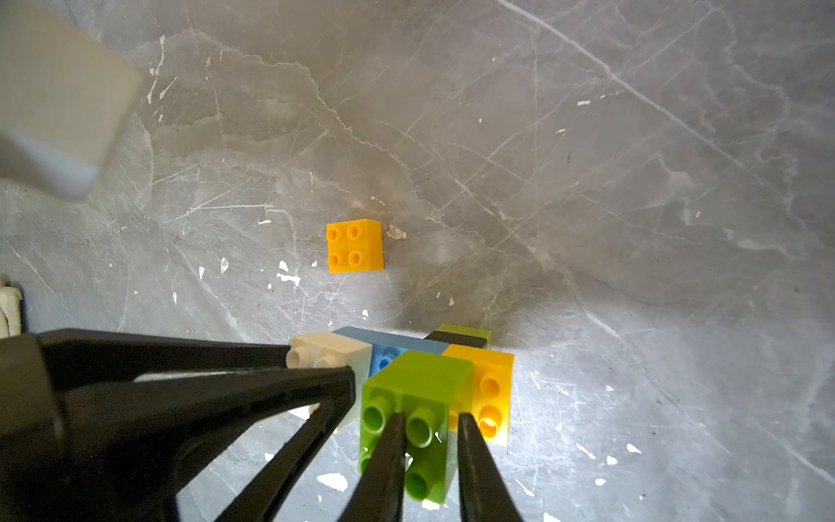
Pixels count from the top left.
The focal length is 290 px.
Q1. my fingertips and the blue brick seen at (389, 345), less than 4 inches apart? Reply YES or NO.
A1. YES

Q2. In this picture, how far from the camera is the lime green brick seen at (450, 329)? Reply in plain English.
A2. Around 6.7 inches.

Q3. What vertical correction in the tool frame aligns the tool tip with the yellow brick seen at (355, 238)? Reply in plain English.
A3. Moving 0.8 inches up aligns it.

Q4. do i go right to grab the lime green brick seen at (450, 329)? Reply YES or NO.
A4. YES

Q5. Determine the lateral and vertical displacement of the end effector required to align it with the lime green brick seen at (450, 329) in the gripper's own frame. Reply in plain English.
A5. It's 0.5 inches right and 0.9 inches down in the gripper's frame.

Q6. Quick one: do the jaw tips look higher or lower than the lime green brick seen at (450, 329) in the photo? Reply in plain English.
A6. The jaw tips are lower in the photo.

